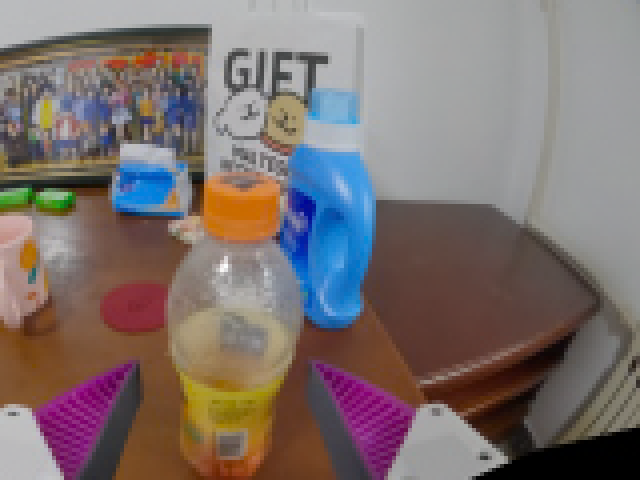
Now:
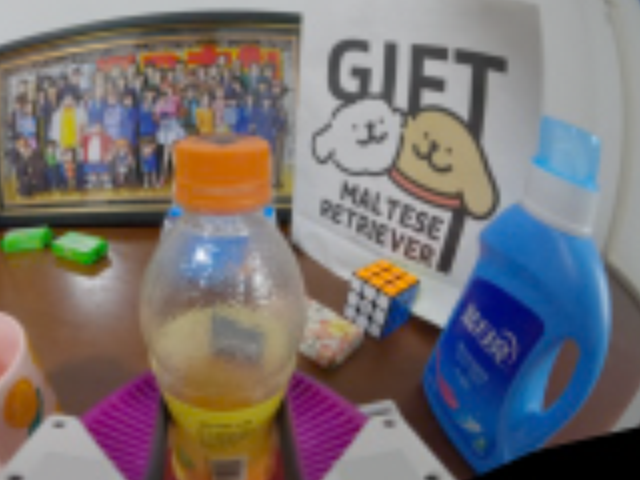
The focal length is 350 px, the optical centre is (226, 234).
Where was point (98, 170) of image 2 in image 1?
[67, 144]
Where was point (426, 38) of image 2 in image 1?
[281, 46]
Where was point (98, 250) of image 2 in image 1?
[68, 199]
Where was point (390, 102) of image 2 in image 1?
[260, 89]
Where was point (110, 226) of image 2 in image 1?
[76, 186]
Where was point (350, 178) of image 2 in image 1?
[237, 142]
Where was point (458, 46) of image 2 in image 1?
[299, 50]
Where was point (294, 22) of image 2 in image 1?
[206, 32]
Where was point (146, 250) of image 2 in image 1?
[102, 200]
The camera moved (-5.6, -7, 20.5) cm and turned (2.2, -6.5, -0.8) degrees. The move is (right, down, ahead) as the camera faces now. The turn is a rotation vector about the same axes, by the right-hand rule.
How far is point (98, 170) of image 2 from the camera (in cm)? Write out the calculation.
Match in image 1: (67, 144)
Lens distortion: too large to triangulate
Depth by eye ≈ 56.3 cm
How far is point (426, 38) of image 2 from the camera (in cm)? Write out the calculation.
Match in image 1: (281, 46)
Lens distortion: too large to triangulate
Depth by eye ≈ 26.0 cm
